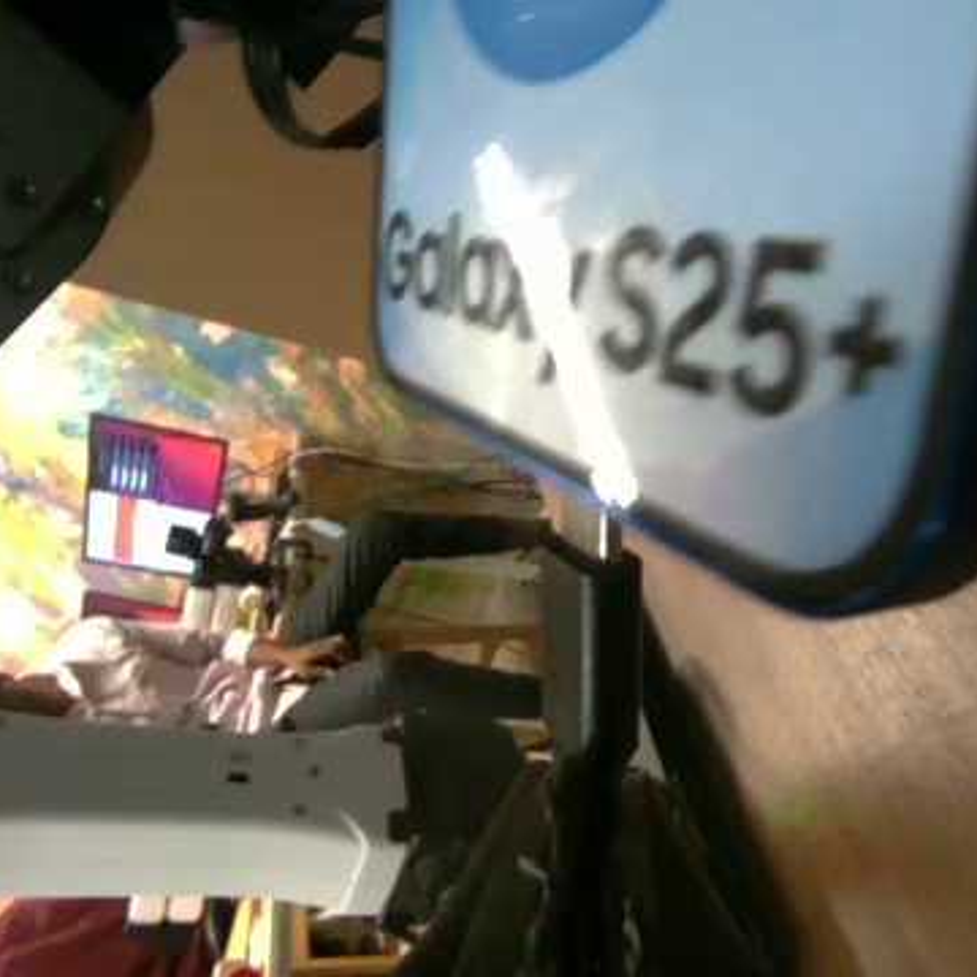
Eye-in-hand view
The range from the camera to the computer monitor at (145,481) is 226.3 centimeters.
